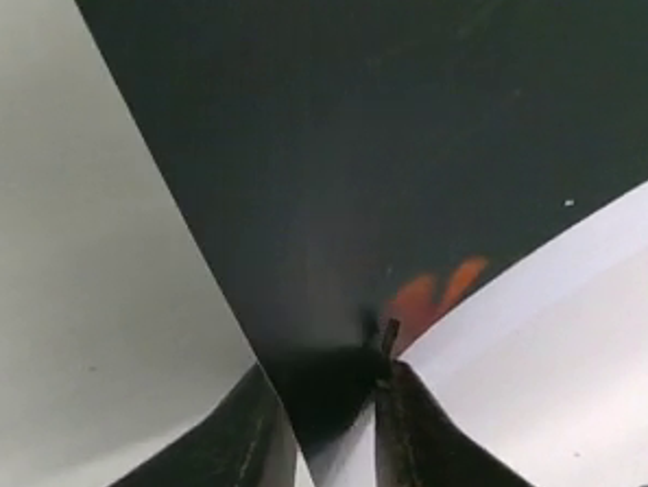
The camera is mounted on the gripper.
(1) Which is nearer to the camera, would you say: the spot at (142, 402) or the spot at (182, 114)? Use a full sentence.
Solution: Comparing the spot at (142, 402) with the spot at (182, 114), the nearer to the camera is the spot at (182, 114).
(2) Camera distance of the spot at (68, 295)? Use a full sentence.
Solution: The camera is separated from the spot at (68, 295) by 5.1 inches.
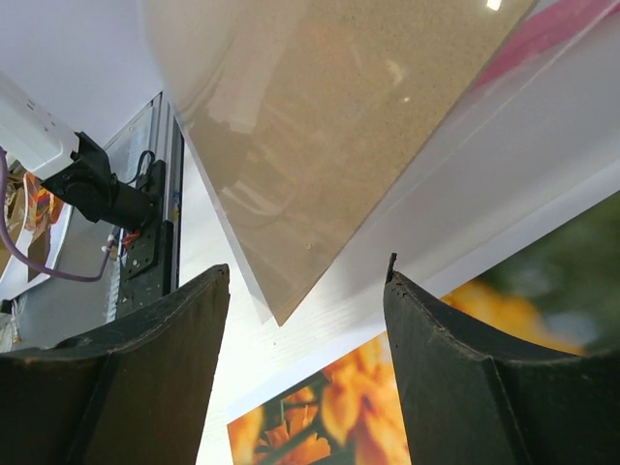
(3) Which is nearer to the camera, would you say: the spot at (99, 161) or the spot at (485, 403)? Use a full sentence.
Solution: Comparing the spot at (99, 161) with the spot at (485, 403), the nearer to the camera is the spot at (485, 403).
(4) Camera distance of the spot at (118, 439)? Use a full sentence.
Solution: The camera is separated from the spot at (118, 439) by 2.7 inches.
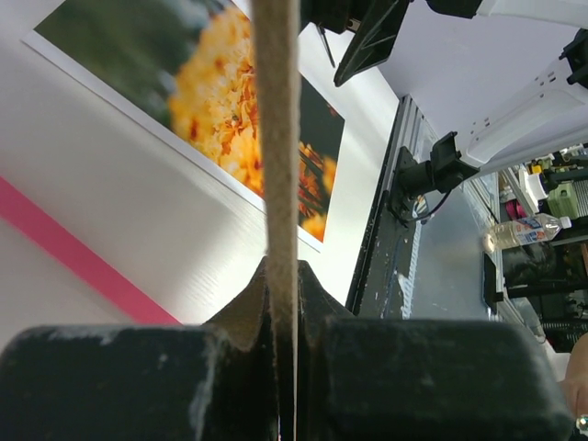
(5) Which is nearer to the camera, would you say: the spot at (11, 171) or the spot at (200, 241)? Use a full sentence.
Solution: Comparing the spot at (11, 171) with the spot at (200, 241), the nearer to the camera is the spot at (11, 171).
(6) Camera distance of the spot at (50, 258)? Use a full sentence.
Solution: The camera is separated from the spot at (50, 258) by 10.7 inches.
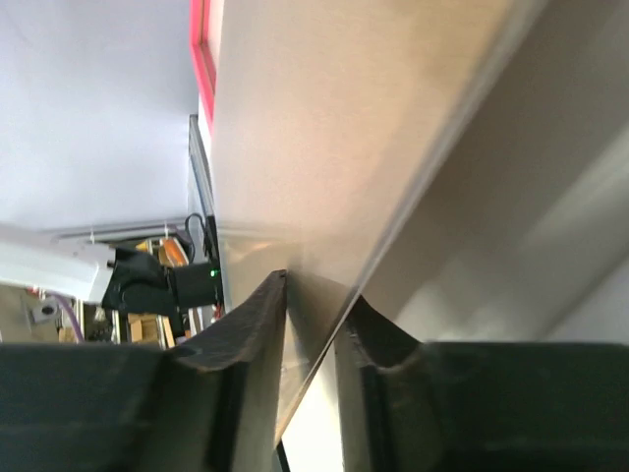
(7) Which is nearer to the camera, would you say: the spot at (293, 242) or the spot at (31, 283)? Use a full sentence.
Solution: Comparing the spot at (293, 242) with the spot at (31, 283), the nearer to the camera is the spot at (293, 242).
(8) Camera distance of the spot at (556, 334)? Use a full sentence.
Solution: The camera is separated from the spot at (556, 334) by 4.0 inches.
